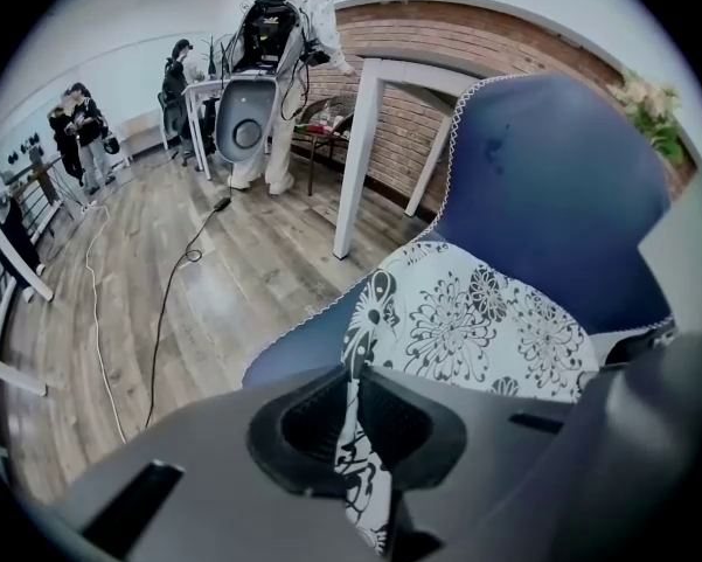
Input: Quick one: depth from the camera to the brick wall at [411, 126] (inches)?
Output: 34.2 inches
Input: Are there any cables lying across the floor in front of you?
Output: Yes, a white cable and a black cable run across the floor.
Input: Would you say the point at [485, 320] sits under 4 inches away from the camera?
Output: no
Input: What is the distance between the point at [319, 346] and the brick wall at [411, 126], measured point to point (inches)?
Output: 52.0 inches
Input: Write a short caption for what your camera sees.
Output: A patterned cloth held in a gripper beside a blue chair, with people in the background of a wood-floored room.
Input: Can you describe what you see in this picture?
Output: A dark gripper holds a white cloth with black floral patterns against a blue chair, in a room with a wood-look floor, white tables and several people standing in the background.
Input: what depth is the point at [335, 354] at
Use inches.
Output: 6.2 inches
